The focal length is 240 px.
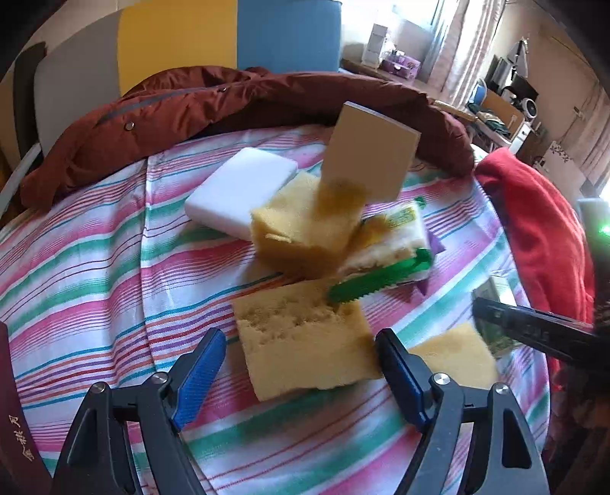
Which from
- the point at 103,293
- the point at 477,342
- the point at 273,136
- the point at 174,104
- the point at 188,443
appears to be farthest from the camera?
the point at 273,136

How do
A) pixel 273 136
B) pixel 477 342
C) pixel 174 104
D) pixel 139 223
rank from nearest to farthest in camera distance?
pixel 477 342
pixel 139 223
pixel 174 104
pixel 273 136

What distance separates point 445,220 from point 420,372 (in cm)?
22.4

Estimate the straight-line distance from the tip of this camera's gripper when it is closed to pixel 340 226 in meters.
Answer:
0.065

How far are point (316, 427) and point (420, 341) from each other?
9.7 centimetres

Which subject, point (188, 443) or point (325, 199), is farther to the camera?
point (325, 199)

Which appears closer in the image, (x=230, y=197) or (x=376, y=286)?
(x=376, y=286)

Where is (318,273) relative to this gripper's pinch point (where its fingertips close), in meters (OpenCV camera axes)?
(0.011, -0.029, 0.016)

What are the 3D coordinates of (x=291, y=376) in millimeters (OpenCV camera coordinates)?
(-4, 51, 101)

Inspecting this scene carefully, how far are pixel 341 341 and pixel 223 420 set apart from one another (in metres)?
0.079

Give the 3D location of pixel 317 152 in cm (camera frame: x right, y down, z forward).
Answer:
(1.9, -13.5, 25.9)

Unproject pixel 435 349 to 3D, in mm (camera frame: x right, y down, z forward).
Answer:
(80, 50, 117)

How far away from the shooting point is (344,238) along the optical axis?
0.139 meters

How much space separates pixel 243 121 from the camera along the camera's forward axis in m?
0.263

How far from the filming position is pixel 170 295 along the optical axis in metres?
0.138

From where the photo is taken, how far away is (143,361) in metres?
0.112

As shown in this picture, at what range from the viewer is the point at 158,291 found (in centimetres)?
13.7

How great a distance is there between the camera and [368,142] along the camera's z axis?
0.125 metres

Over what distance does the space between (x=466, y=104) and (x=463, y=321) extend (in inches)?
68.46

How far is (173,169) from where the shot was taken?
0.209 metres

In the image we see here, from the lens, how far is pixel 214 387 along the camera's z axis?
0.375 feet

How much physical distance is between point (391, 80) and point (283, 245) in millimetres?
1018

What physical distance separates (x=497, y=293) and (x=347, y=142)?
159 mm

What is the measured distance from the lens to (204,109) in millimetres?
220

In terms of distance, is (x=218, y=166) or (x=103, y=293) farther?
(x=218, y=166)

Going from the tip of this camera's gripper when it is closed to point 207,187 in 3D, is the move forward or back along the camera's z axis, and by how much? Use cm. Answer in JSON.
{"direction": "forward", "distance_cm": 3.5}

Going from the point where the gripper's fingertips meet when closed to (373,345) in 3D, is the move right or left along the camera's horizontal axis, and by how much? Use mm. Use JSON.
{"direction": "right", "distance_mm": 37}
